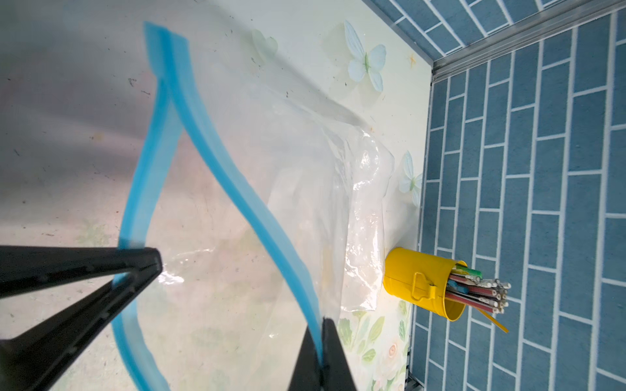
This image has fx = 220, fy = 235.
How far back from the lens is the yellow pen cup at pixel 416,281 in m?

0.372m

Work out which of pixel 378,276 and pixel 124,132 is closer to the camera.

pixel 124,132

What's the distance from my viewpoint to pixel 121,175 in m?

0.200m

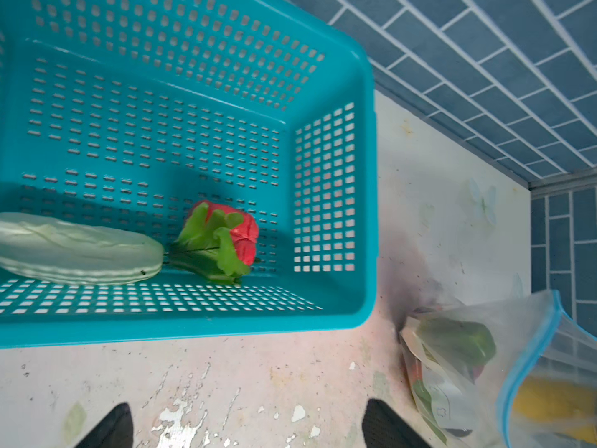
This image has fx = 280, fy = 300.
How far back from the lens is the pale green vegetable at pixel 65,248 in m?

0.179m

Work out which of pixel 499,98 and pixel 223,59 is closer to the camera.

pixel 223,59

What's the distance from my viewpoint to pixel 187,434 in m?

0.253m

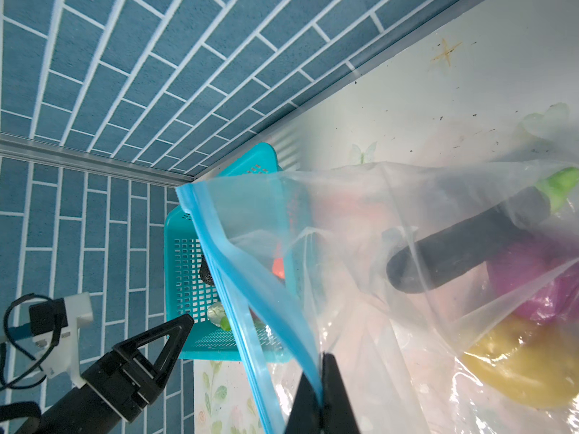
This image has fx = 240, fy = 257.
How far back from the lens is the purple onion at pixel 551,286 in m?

0.181m

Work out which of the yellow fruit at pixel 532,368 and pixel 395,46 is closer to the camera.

the yellow fruit at pixel 532,368

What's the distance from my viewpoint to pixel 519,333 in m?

0.189m

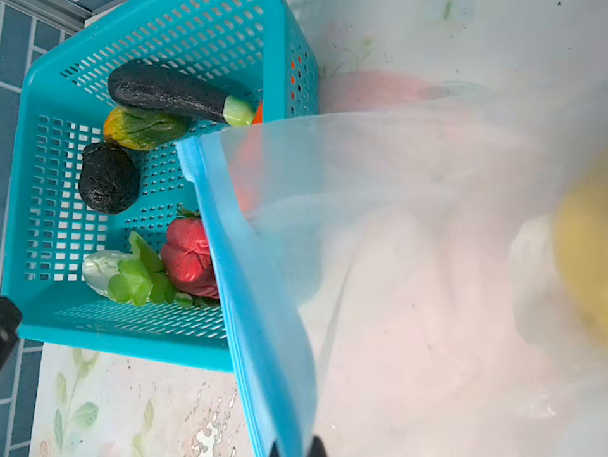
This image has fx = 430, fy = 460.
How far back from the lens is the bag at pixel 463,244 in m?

0.274m

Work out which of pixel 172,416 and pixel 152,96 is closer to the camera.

pixel 152,96

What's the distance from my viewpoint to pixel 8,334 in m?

0.174m

